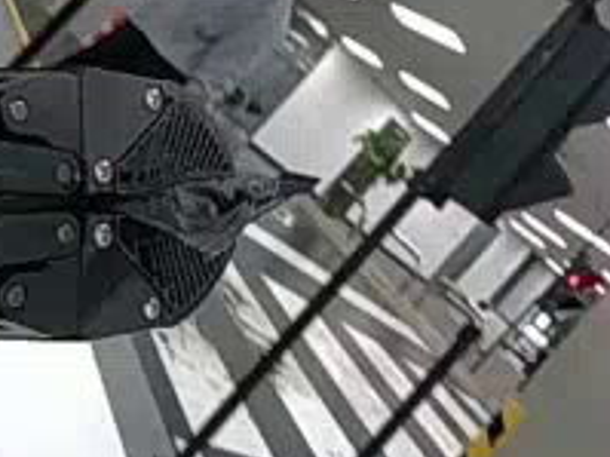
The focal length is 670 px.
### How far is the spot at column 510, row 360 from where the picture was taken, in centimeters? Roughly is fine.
882

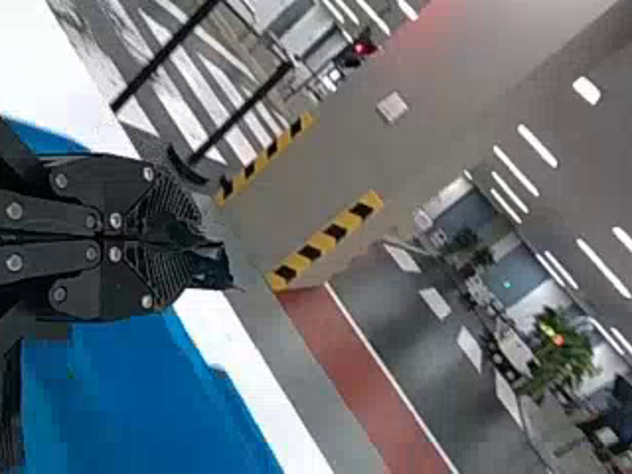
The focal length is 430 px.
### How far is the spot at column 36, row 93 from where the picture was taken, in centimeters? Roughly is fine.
48

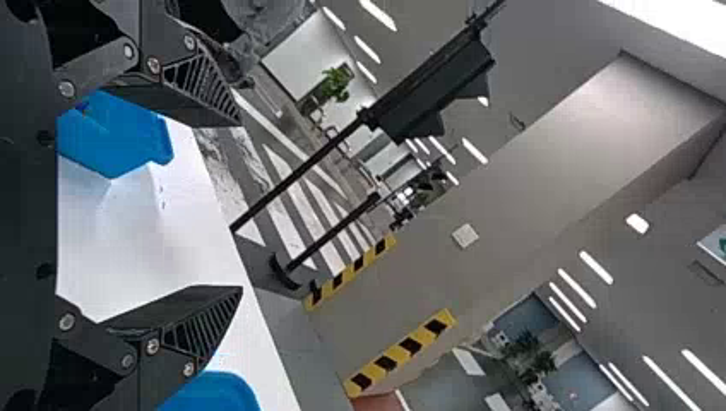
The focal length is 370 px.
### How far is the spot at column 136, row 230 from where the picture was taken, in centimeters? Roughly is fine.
45

